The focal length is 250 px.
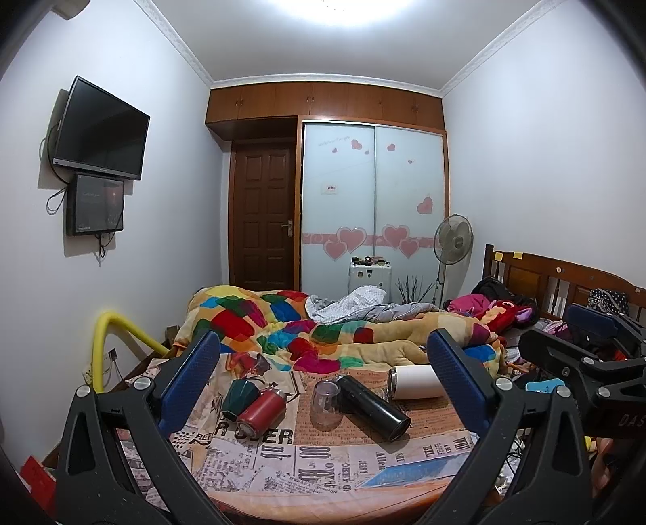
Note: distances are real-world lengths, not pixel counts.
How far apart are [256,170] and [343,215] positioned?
133.7cm

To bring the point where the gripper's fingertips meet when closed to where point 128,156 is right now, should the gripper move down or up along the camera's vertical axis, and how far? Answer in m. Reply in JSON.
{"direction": "up", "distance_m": 0.642}

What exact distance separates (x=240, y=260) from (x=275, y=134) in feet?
5.332

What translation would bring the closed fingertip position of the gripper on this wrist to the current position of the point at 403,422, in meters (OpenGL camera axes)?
(0.150, -0.271, -0.248)

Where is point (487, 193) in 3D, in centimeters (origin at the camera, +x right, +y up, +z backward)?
(132.3, 53.9, -164.7)

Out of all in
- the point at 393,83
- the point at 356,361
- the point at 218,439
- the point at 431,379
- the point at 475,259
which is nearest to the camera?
the point at 218,439

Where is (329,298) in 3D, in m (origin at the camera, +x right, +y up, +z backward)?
(0.054, -0.381, -2.449)

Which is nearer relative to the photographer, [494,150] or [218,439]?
[218,439]

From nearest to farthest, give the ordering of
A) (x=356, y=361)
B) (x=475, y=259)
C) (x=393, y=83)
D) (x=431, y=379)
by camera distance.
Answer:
1. (x=431, y=379)
2. (x=356, y=361)
3. (x=475, y=259)
4. (x=393, y=83)

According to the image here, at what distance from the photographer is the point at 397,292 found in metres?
2.415

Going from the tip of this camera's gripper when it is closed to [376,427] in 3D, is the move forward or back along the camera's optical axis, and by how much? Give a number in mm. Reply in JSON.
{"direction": "forward", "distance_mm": 265}

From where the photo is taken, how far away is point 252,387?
478 millimetres

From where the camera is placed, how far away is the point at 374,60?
1728mm

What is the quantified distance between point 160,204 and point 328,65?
6.489 feet

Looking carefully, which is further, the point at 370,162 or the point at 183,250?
the point at 370,162

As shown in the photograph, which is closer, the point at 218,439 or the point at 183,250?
the point at 218,439

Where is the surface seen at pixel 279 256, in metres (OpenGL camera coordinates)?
(-0.548, 0.049, -3.028)

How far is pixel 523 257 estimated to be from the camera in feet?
3.921

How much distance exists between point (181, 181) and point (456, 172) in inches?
102.61

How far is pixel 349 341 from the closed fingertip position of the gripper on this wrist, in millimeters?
908

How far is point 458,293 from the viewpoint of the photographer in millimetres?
2143

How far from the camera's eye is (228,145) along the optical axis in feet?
9.153

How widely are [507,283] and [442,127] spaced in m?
1.820

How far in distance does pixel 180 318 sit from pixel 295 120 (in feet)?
7.327

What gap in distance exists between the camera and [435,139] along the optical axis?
224.0 cm

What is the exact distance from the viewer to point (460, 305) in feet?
4.702

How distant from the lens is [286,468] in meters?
0.323
